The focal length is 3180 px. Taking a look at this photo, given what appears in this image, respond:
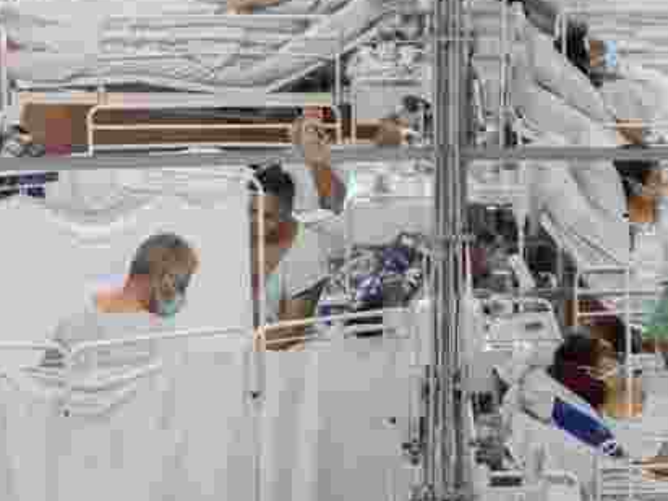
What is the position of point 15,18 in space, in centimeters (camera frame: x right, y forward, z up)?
(-111, 1104, 81)

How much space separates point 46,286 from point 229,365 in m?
1.21

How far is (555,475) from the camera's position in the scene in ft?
26.2

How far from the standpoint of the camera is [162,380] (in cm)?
763

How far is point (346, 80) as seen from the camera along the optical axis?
10.9 meters

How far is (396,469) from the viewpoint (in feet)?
25.0

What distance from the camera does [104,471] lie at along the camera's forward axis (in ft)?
25.2

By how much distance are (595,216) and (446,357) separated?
2967 mm

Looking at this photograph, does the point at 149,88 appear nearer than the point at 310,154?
No

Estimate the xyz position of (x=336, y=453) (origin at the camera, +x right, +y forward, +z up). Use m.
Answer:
(0.01, 7.69, -0.49)

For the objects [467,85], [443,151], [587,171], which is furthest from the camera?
[587,171]

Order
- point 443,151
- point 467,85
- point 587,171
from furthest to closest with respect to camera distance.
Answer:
1. point 587,171
2. point 467,85
3. point 443,151

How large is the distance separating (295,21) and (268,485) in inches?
139

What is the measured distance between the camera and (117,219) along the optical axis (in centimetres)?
874

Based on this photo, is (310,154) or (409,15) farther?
(409,15)

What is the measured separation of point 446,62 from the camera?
7.38 meters

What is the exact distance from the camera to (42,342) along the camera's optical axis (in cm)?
787

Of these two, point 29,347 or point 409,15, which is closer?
point 29,347

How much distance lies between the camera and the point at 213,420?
25.2ft

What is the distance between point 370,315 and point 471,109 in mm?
1852

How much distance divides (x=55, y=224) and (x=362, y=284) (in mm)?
851

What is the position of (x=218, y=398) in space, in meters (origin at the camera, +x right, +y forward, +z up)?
(-0.28, 7.64, -0.35)

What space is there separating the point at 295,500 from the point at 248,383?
1.08 ft
